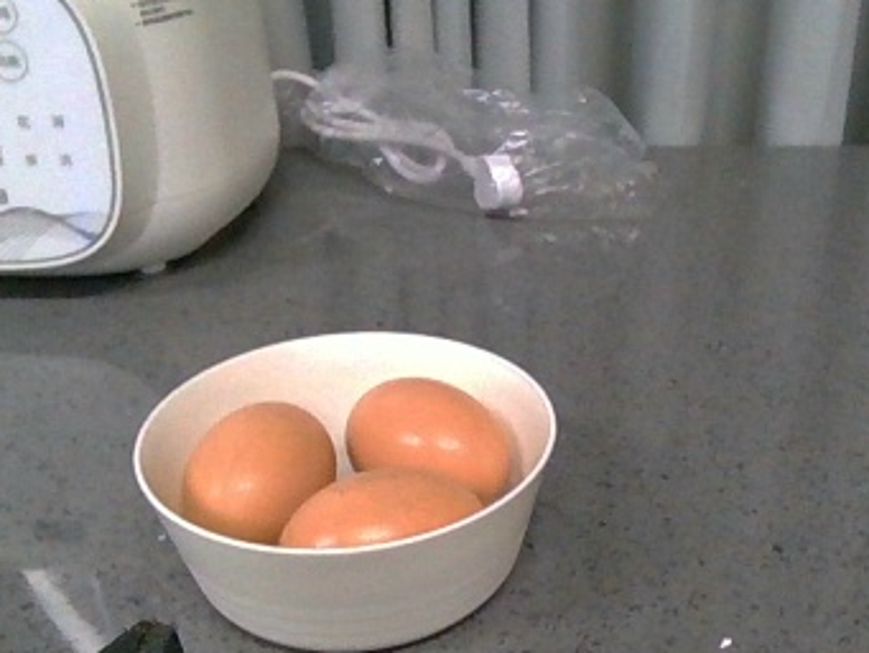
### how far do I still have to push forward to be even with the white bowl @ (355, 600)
11.7 cm

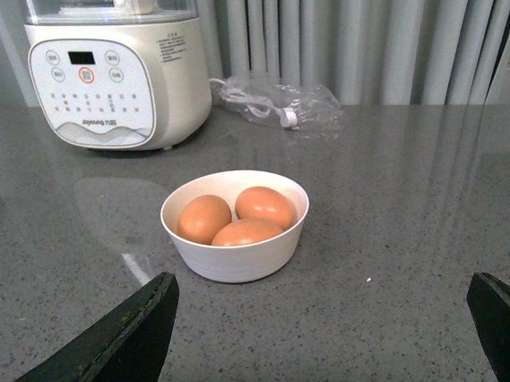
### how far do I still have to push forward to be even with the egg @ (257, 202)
18.2 cm

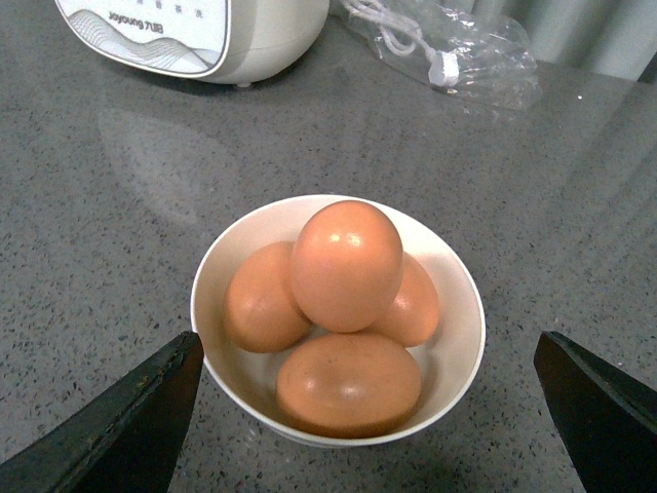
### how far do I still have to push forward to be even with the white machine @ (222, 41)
24.5 cm

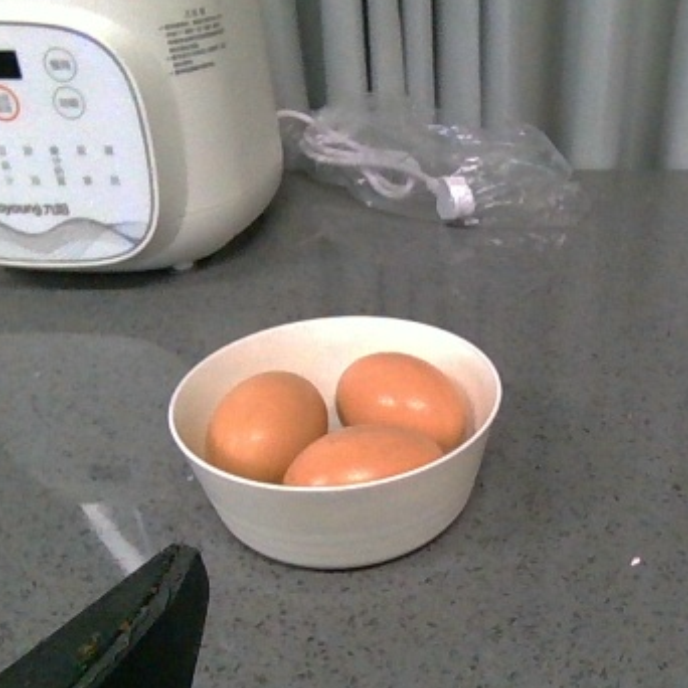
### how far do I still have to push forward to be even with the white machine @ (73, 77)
34.9 cm

